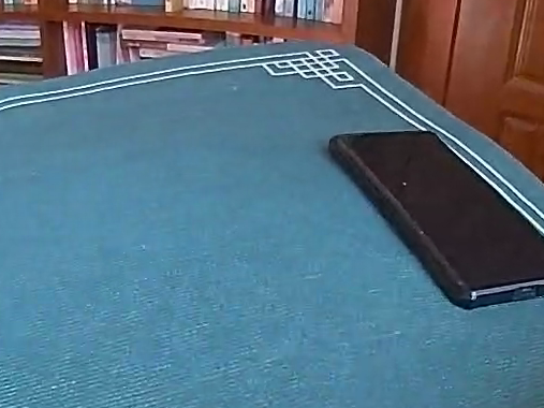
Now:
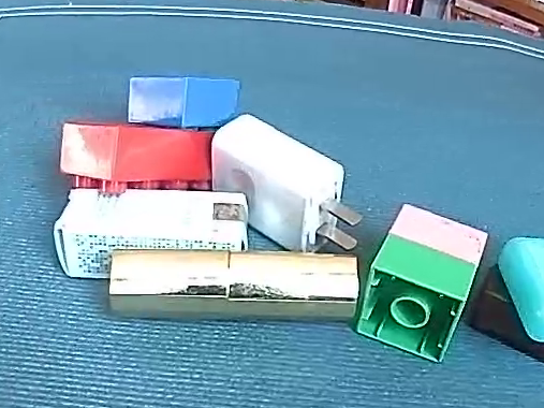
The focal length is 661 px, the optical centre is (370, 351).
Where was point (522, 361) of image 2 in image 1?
out of view
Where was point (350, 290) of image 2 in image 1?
out of view
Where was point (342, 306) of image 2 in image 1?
out of view
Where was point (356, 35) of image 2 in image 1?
out of view
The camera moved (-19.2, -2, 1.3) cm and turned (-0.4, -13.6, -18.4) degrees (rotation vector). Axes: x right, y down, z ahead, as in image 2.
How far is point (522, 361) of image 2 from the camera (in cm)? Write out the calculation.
Same point in image 1: out of view, so can't triangulate
Estimated depth ~ 23.2 cm
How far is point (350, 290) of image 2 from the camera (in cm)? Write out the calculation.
Same point in image 1: out of view, so can't triangulate
Estimated depth ~ 21.1 cm
